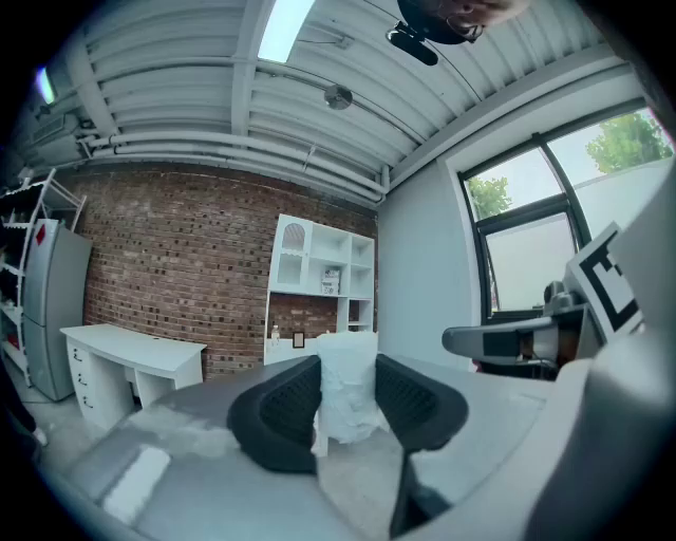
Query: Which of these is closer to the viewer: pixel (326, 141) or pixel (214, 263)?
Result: The closer one is pixel (214, 263).
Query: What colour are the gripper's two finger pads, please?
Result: They are black.
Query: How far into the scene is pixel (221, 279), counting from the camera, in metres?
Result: Maybe 1.28 metres.
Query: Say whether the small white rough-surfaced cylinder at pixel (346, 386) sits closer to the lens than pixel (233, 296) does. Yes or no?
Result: yes
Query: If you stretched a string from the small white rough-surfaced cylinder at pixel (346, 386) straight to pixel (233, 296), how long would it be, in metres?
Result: Roughly 1.57 metres.
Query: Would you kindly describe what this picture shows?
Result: A fisheye view shows a gripper with a pale, rough-looking object between its fingers, with a desk, a shelving unit and a brick wall in the background.
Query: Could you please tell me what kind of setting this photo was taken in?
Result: It is an indoor room with large windows and some furniture.
